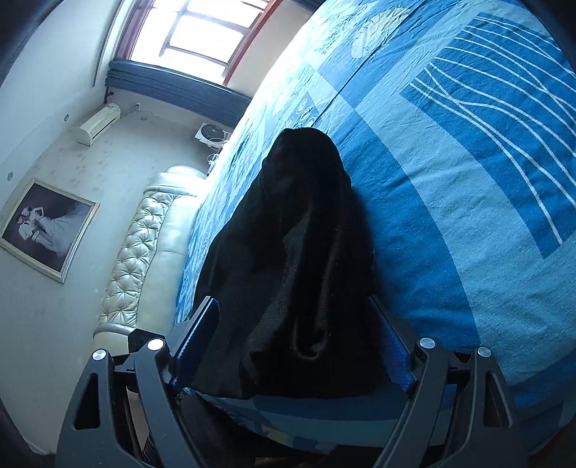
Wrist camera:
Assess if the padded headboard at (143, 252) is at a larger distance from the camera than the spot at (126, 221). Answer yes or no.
no
